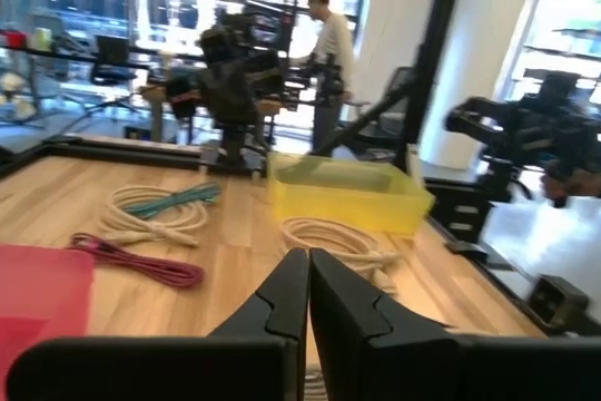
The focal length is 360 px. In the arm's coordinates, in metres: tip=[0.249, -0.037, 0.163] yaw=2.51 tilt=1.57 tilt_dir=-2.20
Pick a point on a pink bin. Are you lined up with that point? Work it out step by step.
Pink bin: at (2, 293)
Going straight down, the gripper lands: below the picture
Error right in the picture ≈ -0.234 m
Error up in the picture ≈ 0.164 m
Picture right, in the arm's axes = (cos(yaw), sin(yaw)) = (cos(2.51), sin(2.51)) = (-0.807, 0.590)
Picture up, in the arm's axes = (-sin(yaw), cos(yaw)) = (-0.590, -0.807)
Move = error right × picture right + error up × picture up = -0.234 × (-0.807, 0.590) + 0.164 × (-0.590, -0.807) = (0.092, -0.270) m
Target = tip + move = (0.249, -0.037) + (0.092, -0.270) = (0.341, -0.307) m
Length of the move = √(0.092² + (-0.270)²) = 0.285 m
Lined up (within 0.02 m)? 0.285 ≥ 0.02, so no
